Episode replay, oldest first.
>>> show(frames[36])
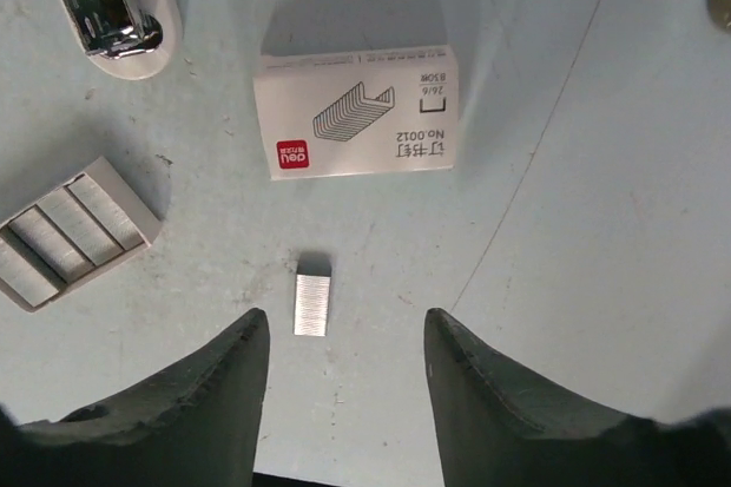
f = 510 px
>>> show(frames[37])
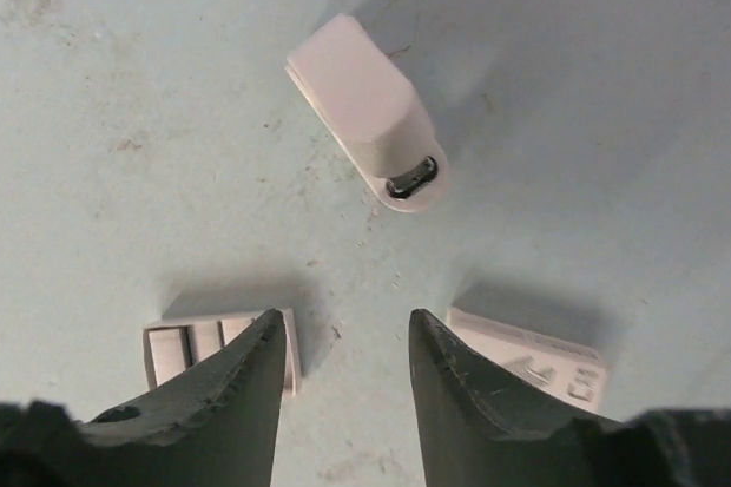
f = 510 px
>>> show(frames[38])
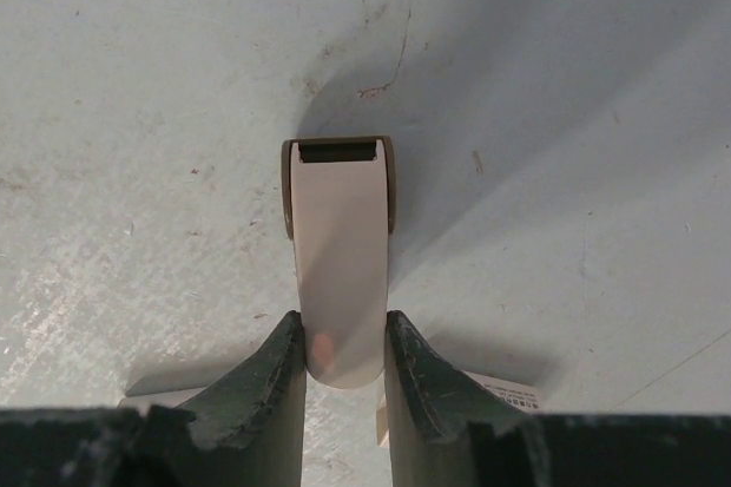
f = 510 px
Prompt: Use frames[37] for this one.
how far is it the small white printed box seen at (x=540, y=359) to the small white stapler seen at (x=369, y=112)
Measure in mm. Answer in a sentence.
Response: The actual distance between the small white printed box seen at (x=540, y=359) and the small white stapler seen at (x=369, y=112) is close to 100 mm.

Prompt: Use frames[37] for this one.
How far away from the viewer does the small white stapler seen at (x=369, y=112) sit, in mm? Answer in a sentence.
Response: Seen from the camera, the small white stapler seen at (x=369, y=112) lies at a depth of 123 mm.

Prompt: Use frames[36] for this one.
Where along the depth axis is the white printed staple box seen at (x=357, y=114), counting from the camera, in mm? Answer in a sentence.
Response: The white printed staple box seen at (x=357, y=114) sits 136 mm from the camera.

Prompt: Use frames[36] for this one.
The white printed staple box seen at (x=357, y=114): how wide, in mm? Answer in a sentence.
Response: The real width of the white printed staple box seen at (x=357, y=114) is roughly 33 mm.

